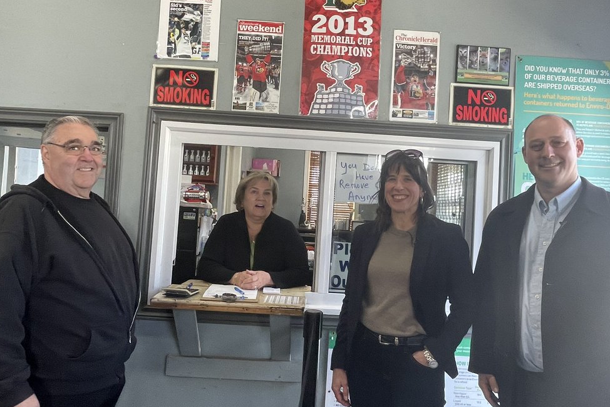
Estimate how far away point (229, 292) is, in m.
2.439
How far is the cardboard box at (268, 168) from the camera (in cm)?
267.6
